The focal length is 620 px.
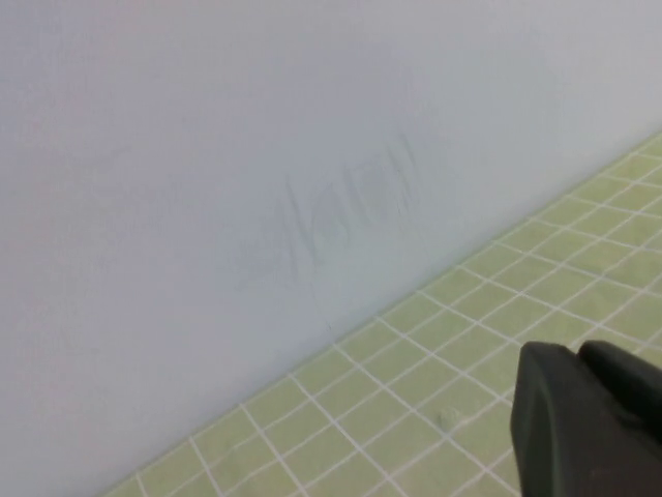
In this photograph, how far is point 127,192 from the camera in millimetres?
463

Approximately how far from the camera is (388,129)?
54.8cm

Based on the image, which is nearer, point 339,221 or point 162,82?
point 162,82

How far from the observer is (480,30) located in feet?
1.845

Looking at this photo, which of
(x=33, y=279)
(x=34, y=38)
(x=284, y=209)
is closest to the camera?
(x=34, y=38)

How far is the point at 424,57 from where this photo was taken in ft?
1.788

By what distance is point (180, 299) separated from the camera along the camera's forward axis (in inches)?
19.84

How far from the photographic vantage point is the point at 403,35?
531 millimetres

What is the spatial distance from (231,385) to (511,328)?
0.239 metres

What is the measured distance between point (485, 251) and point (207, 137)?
0.936ft

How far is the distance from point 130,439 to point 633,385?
1.599 ft

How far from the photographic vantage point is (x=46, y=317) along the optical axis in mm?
462

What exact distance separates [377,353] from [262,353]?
0.101m

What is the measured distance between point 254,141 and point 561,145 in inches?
12.88

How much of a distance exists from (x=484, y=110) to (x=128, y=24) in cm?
32.3

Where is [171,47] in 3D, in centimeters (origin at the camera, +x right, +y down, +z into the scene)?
(-11.0, -15.0, 45.1)

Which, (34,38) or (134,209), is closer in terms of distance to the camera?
(34,38)

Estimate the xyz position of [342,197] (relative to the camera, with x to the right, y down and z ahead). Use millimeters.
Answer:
(16, -52, 545)

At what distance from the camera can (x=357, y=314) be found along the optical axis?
584mm

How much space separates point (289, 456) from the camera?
46.3cm

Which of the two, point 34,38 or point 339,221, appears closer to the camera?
point 34,38

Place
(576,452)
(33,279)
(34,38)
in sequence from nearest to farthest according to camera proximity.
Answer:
(576,452), (34,38), (33,279)

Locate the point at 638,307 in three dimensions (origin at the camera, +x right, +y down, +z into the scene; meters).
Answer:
(0.226, 0.036, 0.456)
